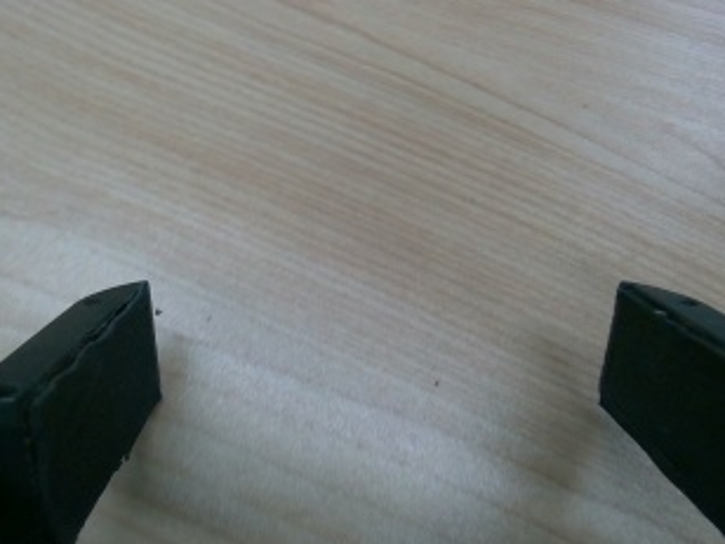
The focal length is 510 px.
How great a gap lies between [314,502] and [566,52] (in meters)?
0.133

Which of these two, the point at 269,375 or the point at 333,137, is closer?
the point at 269,375

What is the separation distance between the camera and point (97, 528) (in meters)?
0.086

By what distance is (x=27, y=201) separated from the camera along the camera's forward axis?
0.360 feet

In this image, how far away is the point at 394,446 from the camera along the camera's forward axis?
97 mm

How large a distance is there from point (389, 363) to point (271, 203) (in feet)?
0.146

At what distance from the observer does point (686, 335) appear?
0.072m

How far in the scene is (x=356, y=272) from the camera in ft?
0.365

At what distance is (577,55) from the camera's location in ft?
0.477

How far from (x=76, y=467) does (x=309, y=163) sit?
0.267 ft

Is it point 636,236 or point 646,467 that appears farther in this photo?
point 636,236

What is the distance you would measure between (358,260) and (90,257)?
57 millimetres

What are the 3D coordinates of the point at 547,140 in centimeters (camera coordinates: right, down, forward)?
(4.7, -3.3, 13.2)

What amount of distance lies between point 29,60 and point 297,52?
69 mm

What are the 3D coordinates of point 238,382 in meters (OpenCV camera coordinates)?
(-0.024, 0.022, 0.099)

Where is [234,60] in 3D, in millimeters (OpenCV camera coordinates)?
(-34, -56, 132)

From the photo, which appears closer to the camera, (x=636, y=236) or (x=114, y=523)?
(x=114, y=523)

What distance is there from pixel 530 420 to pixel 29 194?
0.386 feet

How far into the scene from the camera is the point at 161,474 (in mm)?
91

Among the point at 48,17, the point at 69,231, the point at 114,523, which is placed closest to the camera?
the point at 114,523

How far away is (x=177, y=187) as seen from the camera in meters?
0.115

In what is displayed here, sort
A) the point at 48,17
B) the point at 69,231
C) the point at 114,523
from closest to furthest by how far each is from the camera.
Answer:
the point at 114,523 → the point at 69,231 → the point at 48,17

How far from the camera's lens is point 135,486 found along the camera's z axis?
0.089 m
